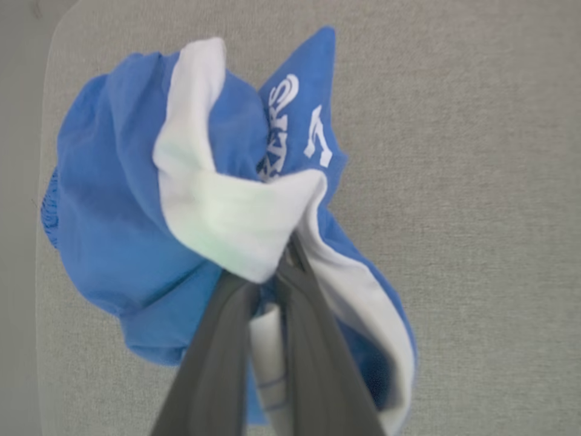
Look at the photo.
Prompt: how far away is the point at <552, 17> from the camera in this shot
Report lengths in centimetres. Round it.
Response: The point at <552, 17> sits about 20 centimetres away.

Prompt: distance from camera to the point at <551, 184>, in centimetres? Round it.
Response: Estimated at 19 centimetres.

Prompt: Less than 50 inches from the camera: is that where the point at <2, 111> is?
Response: yes

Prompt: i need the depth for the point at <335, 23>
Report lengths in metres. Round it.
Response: That's 0.21 metres.

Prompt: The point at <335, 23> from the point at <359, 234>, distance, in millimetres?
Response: My estimate is 151 millimetres.

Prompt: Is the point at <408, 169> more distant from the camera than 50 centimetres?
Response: no

